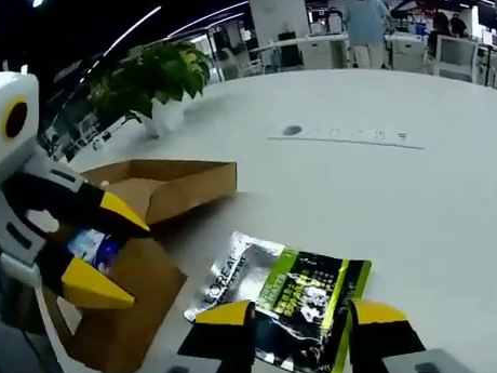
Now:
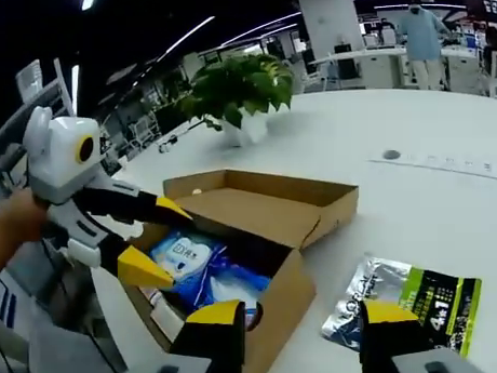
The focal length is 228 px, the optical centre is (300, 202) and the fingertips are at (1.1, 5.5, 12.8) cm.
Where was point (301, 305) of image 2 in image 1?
[170, 289]
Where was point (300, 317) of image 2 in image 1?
[170, 302]
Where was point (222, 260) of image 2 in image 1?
[107, 245]
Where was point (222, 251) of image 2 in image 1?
[108, 237]
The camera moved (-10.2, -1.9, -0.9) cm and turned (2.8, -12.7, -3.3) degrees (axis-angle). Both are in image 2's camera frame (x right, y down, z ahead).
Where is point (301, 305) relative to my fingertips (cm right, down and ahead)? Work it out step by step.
Match in image 1: (170, 289)
Lens distortion: too large to triangulate
Depth by eye ≈ 22.9 cm
Right of the camera ≈ 0.2 cm
Down from the camera ≈ 11.2 cm
Offset = (right, down, depth) - fingertips = (0.2, 11.2, 22.9) - (1.1, 5.5, 12.8) = (-0.9, 5.7, 10.1) cm
Between the fingers? no
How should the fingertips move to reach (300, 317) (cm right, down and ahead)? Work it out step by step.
Match in image 1: (170, 302)
Lens distortion: too large to triangulate
Depth by eye ≈ 23.3 cm
Right of the camera ≈ 0.1 cm
Down from the camera ≈ 12.9 cm
Offset = (right, down, depth) - fingertips = (0.1, 12.9, 23.3) - (1.1, 5.5, 12.8) = (-1.0, 7.4, 10.5) cm
Between the fingers? no
